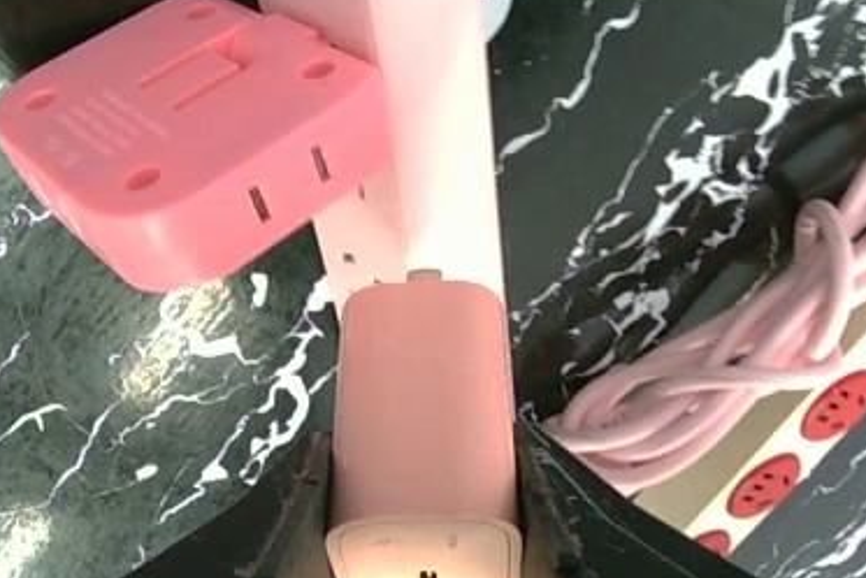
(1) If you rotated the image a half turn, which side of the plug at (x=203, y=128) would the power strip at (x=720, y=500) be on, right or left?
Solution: left
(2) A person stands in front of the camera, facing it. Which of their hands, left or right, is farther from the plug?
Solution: left
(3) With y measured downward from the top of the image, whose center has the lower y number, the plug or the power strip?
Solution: the plug
